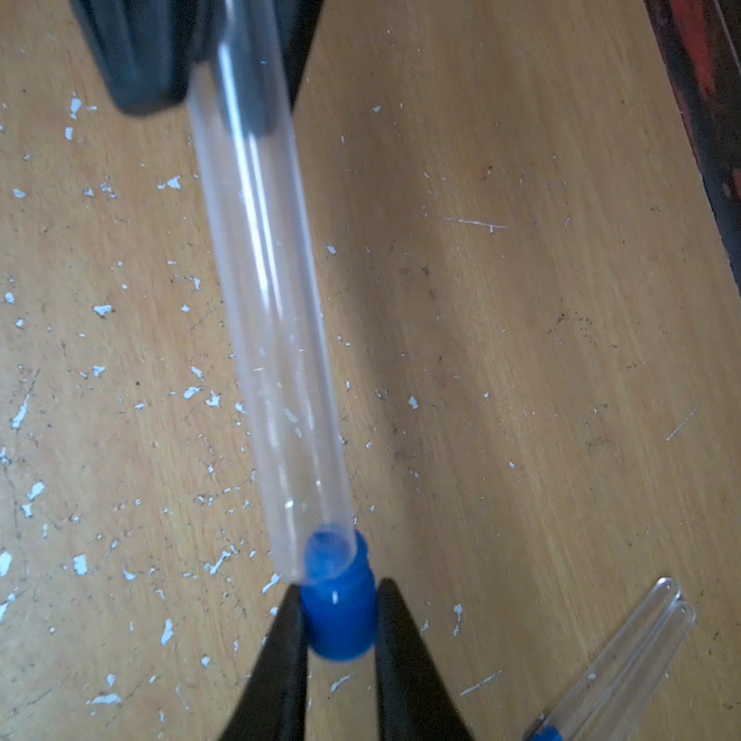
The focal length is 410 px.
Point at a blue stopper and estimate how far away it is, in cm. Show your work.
Position in the image: (338, 600)
Endpoints: (301, 594), (375, 594)
Span in the image = 375 - 301 = 74 px
Real span ≈ 1.5 cm
Distance from the camera = focal length · real span / span in the image = 410 · 1.5 / 74 = 8.3 cm
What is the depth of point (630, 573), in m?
0.296
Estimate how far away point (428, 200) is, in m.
0.290
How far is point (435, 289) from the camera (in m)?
0.280
